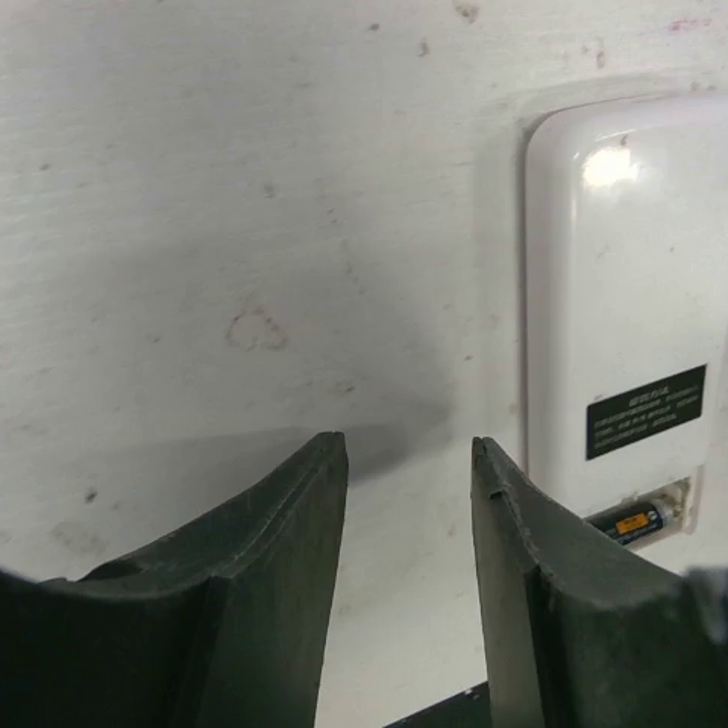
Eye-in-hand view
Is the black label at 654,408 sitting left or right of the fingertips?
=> right
